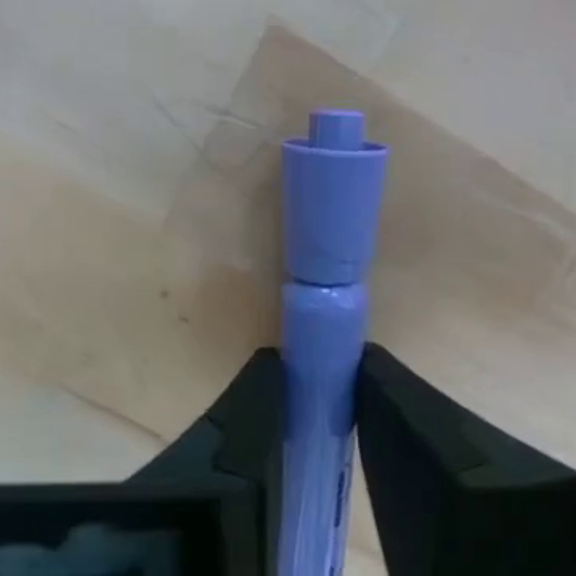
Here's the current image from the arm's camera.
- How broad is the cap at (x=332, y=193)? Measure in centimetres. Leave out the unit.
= 1.7
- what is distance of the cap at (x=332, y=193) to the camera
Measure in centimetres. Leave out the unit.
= 8.7
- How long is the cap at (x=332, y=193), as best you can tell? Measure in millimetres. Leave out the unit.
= 29
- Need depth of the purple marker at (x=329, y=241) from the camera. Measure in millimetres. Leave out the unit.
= 89
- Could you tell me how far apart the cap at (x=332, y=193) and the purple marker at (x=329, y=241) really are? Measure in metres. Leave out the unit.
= 0.008
